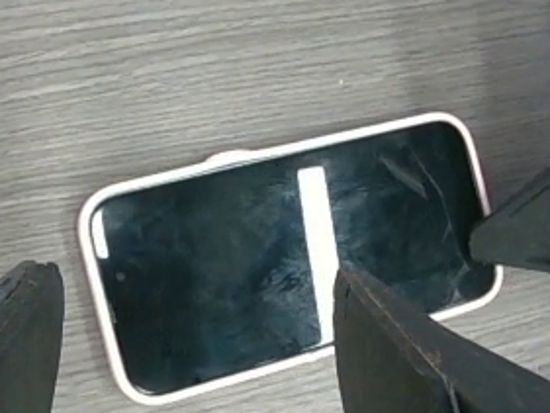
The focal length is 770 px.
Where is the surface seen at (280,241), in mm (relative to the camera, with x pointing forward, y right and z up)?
(275, 2, -12)

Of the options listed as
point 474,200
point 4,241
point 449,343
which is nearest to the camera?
point 449,343

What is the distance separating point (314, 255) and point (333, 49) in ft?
0.260

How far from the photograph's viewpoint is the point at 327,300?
28.0cm

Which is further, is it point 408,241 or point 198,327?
point 408,241

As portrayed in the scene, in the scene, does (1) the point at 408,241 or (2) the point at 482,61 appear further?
(2) the point at 482,61

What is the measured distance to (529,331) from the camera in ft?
1.023

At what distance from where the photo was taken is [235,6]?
0.284 metres

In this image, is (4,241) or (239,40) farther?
(239,40)

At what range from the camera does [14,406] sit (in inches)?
4.43

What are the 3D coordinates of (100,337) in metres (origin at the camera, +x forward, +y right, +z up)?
(0.260, -0.060, -0.045)

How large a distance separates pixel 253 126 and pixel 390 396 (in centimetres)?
18.5

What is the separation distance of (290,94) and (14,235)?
11.2cm

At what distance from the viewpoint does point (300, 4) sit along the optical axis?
293 mm

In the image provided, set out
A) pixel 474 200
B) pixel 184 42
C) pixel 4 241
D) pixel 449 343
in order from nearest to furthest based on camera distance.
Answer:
pixel 449 343 → pixel 4 241 → pixel 184 42 → pixel 474 200

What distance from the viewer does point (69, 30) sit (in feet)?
0.868

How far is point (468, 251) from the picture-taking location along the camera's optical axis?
0.297m

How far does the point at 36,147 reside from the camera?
0.258 m

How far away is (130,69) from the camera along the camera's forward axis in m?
0.270

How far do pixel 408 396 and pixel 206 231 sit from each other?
17.4cm

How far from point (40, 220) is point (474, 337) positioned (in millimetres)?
170

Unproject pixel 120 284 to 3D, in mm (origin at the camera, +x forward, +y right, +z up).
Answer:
(258, -53, -26)

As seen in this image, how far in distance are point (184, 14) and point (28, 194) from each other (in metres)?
0.086
